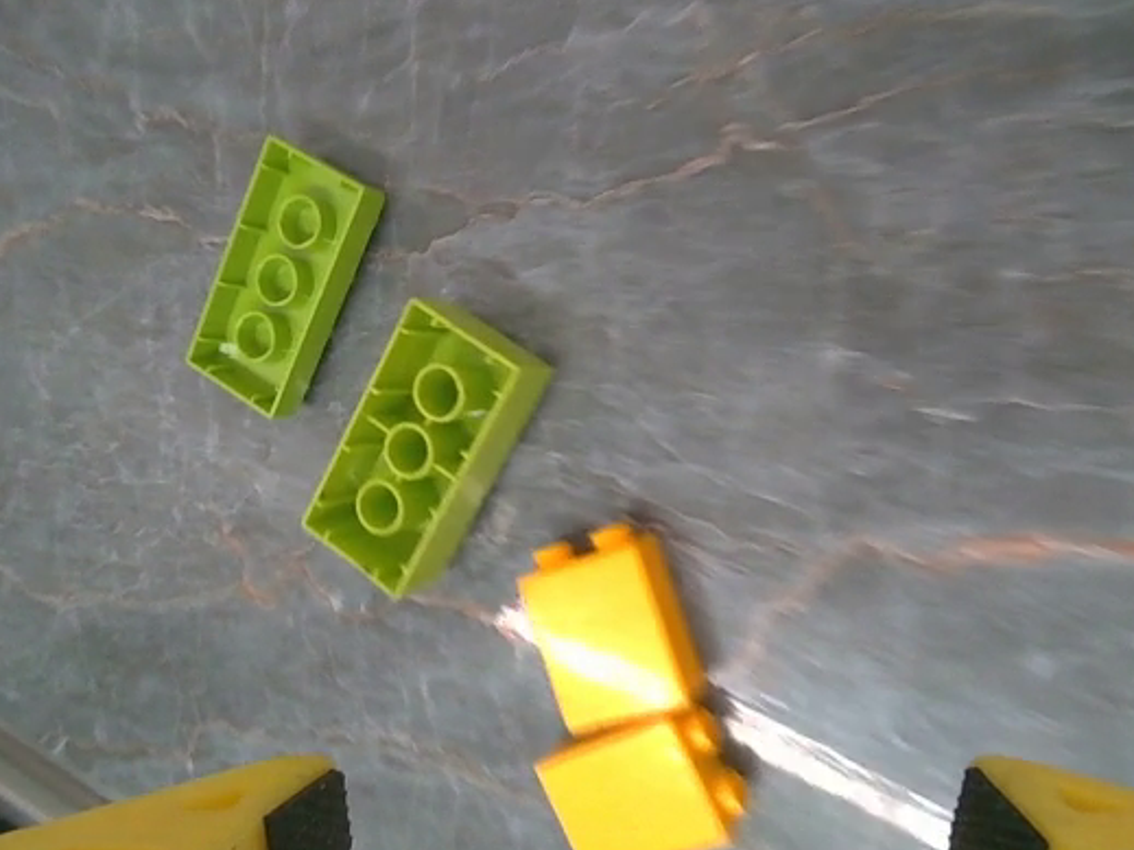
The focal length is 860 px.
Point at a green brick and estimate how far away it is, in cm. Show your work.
Location: (304, 219)
Endpoints: (233, 391), (327, 167)
Size in pixels = √((327 - 233)² + (391 - 167)²) = 243 px
True size ≈ 6.3 cm
Distance = focal length · true size / size in pixels = 860 · 6.3 / 243 = 22.3 cm
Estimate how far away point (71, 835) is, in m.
0.071
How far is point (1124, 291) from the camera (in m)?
0.168
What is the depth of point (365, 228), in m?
0.211
